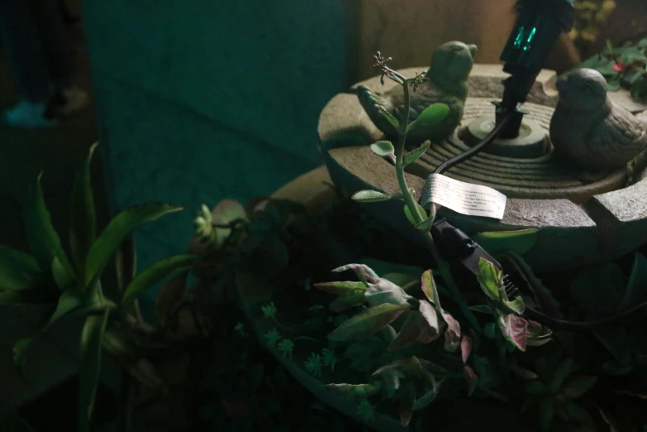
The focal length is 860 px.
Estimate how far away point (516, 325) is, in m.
0.593
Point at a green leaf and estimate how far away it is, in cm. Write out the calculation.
Position in the image: (83, 216)
Edge pixels: (79, 279), (92, 145)
Size in the image = sqrt((92 - 79)^2 + (279 - 145)^2) = 135 px
Real size ≈ 12.5 cm
Depth = focal length * real size / size in the image = 860 * 12.5 / 135 = 79.6 cm
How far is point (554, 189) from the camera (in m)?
0.703
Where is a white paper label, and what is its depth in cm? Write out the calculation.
Position in the image: (463, 197)
Edge pixels: (424, 187), (505, 207)
Size in the image = sqrt((505 - 424)^2 + (207 - 187)^2) = 83 px
Real size ≈ 6.4 cm
Depth = focal length * real size / size in the image = 860 * 6.4 / 83 = 66.3 cm
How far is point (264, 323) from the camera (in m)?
0.709
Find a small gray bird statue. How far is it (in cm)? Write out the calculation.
Position in the image: (427, 94)
Edge pixels: (377, 126), (476, 50)
Size in the image = sqrt((476 - 377)^2 + (126 - 50)^2) = 125 px
Real size ≈ 10.8 cm
Depth = focal length * real size / size in the image = 860 * 10.8 / 125 = 74.3 cm
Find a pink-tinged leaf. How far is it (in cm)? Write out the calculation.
Position in the image: (367, 322)
Edge pixels: (328, 338), (407, 304)
Size in the image = sqrt((407 - 328)^2 + (338 - 304)^2) = 86 px
Real size ≈ 5.8 cm
Depth = focal length * real size / size in the image = 860 * 5.8 / 86 = 58.0 cm
